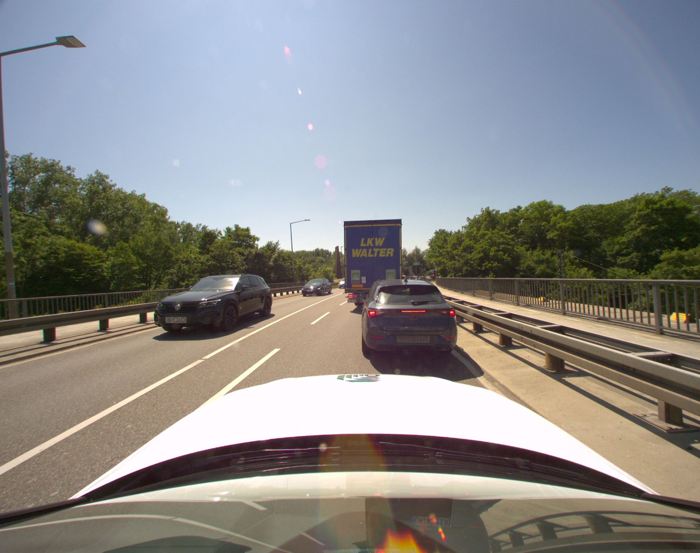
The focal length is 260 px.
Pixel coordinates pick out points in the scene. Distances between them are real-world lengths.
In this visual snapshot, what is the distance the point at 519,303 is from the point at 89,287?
155ft

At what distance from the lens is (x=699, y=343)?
4128 millimetres

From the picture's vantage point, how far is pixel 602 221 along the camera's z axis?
54.3 meters

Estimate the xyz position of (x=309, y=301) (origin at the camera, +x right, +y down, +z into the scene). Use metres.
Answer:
(-3.01, 1.73, 17.44)

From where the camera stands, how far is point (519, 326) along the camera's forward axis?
3882 millimetres

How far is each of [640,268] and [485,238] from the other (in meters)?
25.6

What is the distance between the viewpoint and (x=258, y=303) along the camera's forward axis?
32.6 ft

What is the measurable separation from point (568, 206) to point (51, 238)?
3479 inches

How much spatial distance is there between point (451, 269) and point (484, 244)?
23.7 ft

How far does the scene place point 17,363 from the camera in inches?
198

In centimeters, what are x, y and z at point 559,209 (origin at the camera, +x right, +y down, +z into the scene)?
(4307, -1346, 5499)

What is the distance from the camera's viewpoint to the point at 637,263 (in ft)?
155

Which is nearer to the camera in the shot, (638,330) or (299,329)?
(638,330)

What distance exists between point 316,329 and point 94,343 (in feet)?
17.8

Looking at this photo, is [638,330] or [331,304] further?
[331,304]

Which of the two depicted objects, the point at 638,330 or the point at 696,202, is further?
the point at 696,202

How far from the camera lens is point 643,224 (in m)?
45.6

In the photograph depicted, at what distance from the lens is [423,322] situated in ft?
14.0

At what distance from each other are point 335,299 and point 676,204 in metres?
66.6

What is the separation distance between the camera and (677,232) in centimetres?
4437

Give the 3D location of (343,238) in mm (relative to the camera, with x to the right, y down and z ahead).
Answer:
(-534, -1645, 11870)

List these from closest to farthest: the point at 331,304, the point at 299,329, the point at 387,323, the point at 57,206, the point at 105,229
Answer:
the point at 387,323 → the point at 299,329 → the point at 331,304 → the point at 57,206 → the point at 105,229

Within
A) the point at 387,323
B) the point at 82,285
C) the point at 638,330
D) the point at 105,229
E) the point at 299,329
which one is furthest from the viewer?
the point at 105,229
